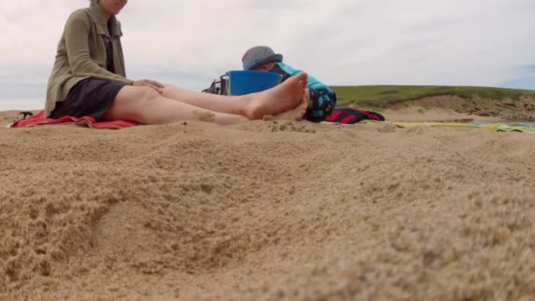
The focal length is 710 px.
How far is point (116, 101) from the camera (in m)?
3.43
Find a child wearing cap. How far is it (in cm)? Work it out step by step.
Location: (276, 65)
Opposite edges: (243, 65), (334, 102)
Apparent span = sqrt((334 - 243)^2 + (102 - 65)^2) = 98 px
Physical span ≈ 59.3 cm
Distance = focal length * physical span / apparent span = 710 * 59.3 / 98 = 429.6 cm
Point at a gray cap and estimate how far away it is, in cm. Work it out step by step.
Location: (260, 57)
Opposite edges: (241, 61), (282, 55)
Apparent span = sqrt((282 - 241)^2 + (61 - 55)^2) = 41 px
Physical span ≈ 24.7 cm
Distance = focal length * physical span / apparent span = 710 * 24.7 / 41 = 427.7 cm
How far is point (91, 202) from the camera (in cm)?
214.2
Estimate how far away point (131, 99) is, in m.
3.42
